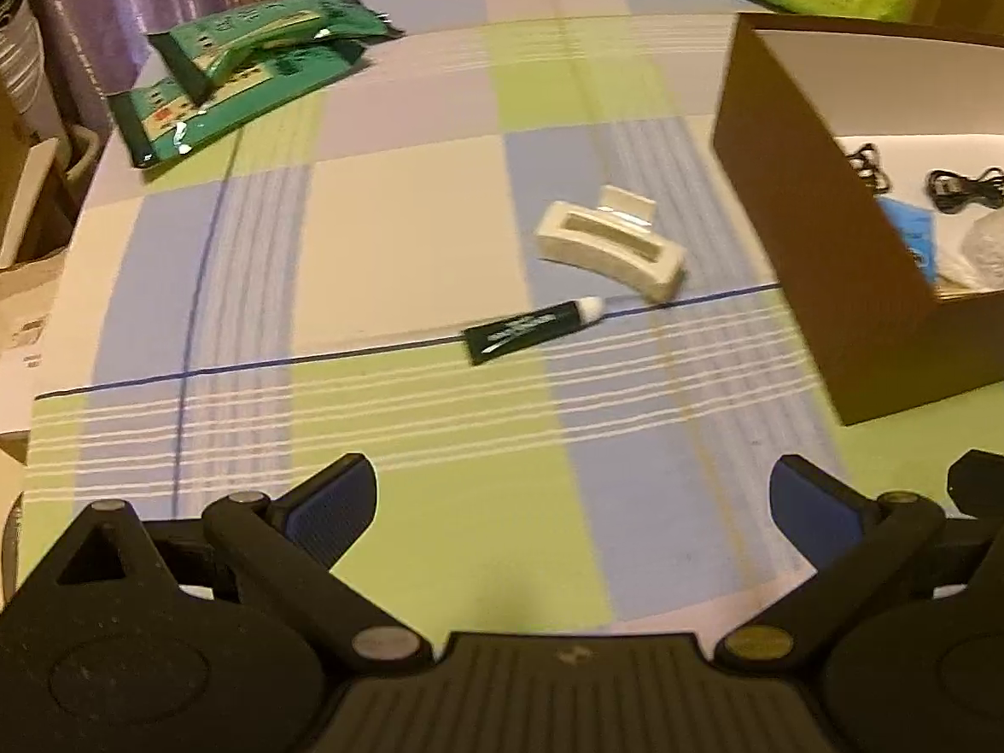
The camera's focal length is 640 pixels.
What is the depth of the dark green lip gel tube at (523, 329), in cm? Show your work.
True size: about 8.1 cm
Edge pixels: (468, 347), (603, 305)
Apparent size = sqrt((603 - 468)^2 + (347 - 305)^2) = 141 px
Depth = focal length * true size / apparent size = 640 * 8.1 / 141 = 36.8 cm
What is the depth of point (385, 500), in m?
0.303
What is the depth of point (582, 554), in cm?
29.2
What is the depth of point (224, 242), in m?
0.394
